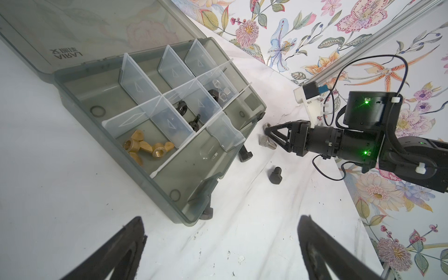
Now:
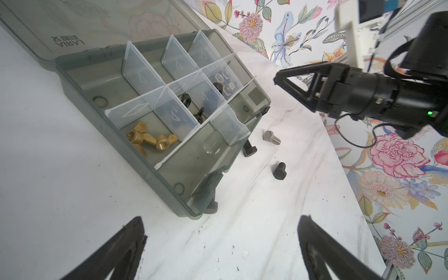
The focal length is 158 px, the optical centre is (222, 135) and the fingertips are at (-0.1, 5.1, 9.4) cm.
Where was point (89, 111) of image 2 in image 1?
[87, 121]
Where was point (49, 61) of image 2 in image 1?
[48, 74]
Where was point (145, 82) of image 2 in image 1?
[142, 92]
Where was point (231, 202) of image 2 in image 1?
[226, 208]
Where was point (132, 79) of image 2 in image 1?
[129, 88]
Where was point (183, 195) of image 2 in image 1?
[179, 202]
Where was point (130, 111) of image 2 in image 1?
[127, 121]
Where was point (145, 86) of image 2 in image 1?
[142, 95]
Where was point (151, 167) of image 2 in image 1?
[147, 176]
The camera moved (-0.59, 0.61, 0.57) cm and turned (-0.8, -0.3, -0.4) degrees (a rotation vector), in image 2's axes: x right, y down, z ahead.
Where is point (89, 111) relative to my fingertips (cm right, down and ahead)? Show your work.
Same point in image 1: (87, 121)
Lens distortion: small
Corrected for the turn = (87, 121) rotated by (0.8, 0.3, 0.4) degrees = (88, 118)
Shift in y = 118 − 111 = 7 px, too small to triangulate
Depth by eye ≈ 15.4 cm
Right of the camera = (x − centre x) × depth / focal length = (89 − 222) × 15.4 / 158 = -13.0 cm
Down from the camera = (y − centre y) × depth / focal length = (111 − 135) × 15.4 / 158 = -2.3 cm
From the fingertips = (right, down, depth) − fingertips = (-13.0, -2.3, 15.4) − (-0.1, 5.1, 9.4) = (-12.9, -7.4, 6.0) cm
Is that point where the fingertips would close? no
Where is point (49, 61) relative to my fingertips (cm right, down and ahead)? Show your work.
Same point in image 1: (48, 74)
Lens distortion: small, but non-square pixels can throw off triangulation
Depth by eye ≈ 14.7 cm
Right of the camera ≈ -16.1 cm
Down from the camera ≈ -6.5 cm
From the fingertips = (right, down, depth) − fingertips = (-16.1, -6.5, 14.7) − (-0.1, 5.1, 9.4) = (-16.0, -11.6, 5.3) cm
Is that point where the fingertips would close? no
